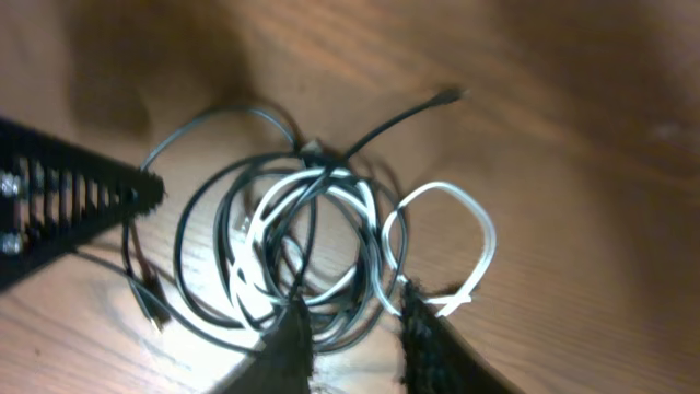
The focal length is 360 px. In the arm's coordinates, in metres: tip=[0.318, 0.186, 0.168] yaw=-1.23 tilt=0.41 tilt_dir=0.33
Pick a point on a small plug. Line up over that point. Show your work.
Small plug: pixel (156, 313)
Going straight down, the gripper lands at: (346, 237)
Offset right in the picture ≈ -0.150 m
Offset up in the picture ≈ -0.062 m
Picture right, in the arm's axes = (cos(yaw), sin(yaw)) = (cos(-1.23), sin(-1.23)) = (0.334, -0.942)
Picture up, in the arm's axes = (-sin(yaw), cos(yaw)) = (0.942, 0.334)
Move = offset right × picture right + offset up × picture up = -0.150 × (0.334, -0.942) + (-0.062) × (0.942, 0.334) = (-0.109, 0.121) m
New position = tip + move = (0.318, 0.186) + (-0.109, 0.121) = (0.209, 0.307) m
Length of the move = √((-0.109)² + 0.121²) = 0.163 m
Lined up before the move (within 0.02 m)? 0.163 ≥ 0.02, so no
